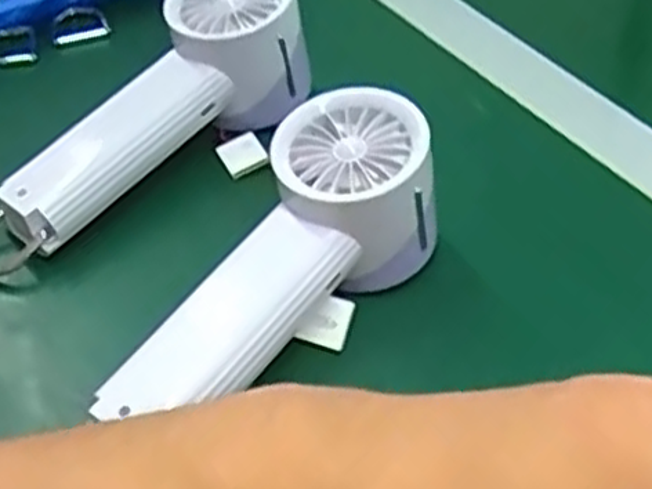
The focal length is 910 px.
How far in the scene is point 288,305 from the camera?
0.339m

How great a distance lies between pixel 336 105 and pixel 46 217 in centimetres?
13.3

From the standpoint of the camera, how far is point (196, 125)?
42.7 centimetres

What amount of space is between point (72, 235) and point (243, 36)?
0.389 feet

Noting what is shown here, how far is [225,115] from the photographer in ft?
1.434

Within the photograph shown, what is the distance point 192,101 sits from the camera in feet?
1.379

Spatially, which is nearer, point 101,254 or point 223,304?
point 223,304

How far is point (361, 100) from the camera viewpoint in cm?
37.2

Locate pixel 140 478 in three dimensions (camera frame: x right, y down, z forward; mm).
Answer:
(-48, 61, 233)

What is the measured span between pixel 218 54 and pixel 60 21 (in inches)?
5.53

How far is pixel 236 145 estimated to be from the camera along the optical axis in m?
0.447

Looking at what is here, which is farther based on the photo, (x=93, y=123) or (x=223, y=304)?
(x=93, y=123)

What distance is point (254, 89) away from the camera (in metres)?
0.433

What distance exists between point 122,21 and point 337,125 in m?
0.209

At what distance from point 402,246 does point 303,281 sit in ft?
0.167

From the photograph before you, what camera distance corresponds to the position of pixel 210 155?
435 mm

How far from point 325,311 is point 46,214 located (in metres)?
0.128

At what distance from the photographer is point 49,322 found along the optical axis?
1.241 feet

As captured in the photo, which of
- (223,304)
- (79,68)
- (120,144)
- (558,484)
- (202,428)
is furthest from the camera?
(79,68)

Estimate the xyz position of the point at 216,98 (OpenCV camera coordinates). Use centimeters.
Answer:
(-5.2, -6.9, 42.6)

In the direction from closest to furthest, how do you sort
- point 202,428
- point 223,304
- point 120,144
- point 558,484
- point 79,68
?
point 558,484 < point 202,428 < point 223,304 < point 120,144 < point 79,68

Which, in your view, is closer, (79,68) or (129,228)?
(129,228)

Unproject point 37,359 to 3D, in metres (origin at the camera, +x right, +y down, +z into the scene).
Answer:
(-0.117, 0.047, 0.366)
